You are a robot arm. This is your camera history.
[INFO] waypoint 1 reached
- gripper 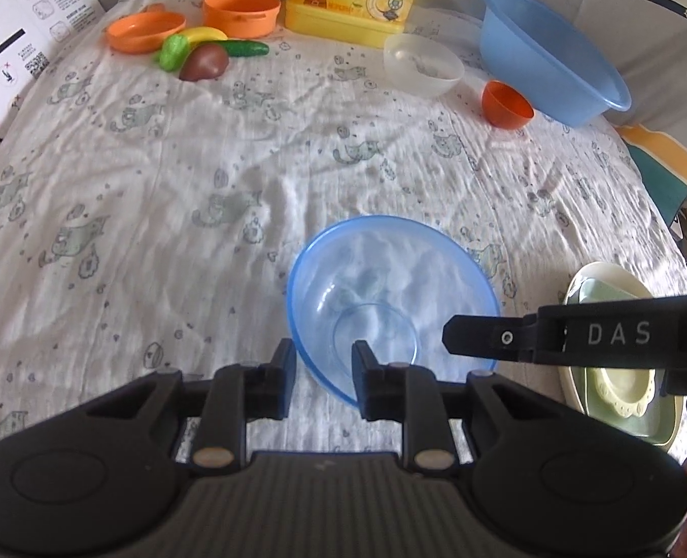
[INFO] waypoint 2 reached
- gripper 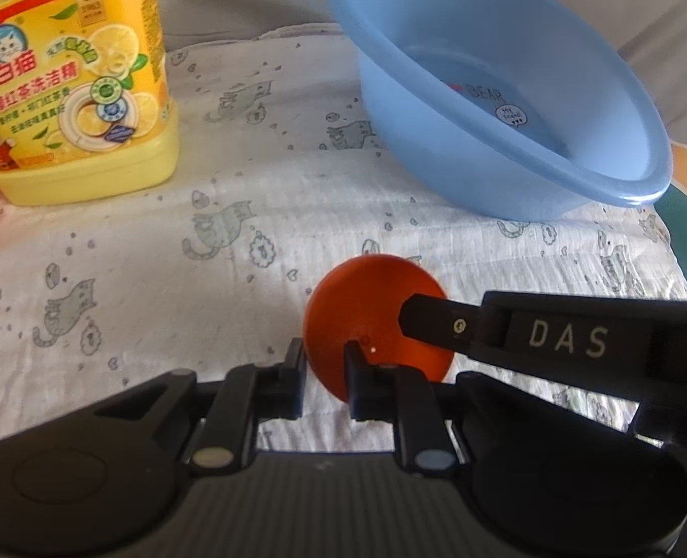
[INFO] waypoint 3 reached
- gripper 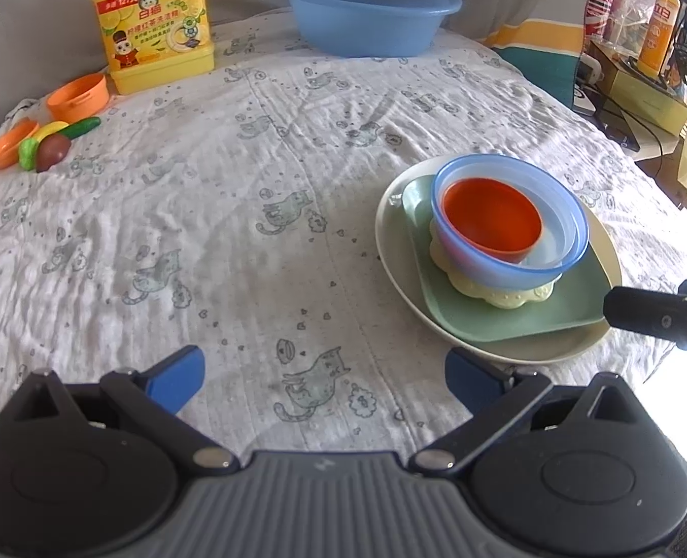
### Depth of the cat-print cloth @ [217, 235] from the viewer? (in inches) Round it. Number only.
10

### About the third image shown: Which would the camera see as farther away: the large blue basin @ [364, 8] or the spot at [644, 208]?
large blue basin @ [364, 8]

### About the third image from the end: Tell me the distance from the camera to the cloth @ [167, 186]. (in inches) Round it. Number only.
9

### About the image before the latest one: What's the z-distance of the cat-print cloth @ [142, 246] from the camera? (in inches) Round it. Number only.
8

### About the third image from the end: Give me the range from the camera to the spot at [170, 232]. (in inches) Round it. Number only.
9

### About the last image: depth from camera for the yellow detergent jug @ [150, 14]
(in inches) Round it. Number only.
13

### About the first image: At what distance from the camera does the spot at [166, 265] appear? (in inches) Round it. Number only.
8

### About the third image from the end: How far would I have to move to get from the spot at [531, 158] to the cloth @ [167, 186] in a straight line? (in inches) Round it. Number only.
14

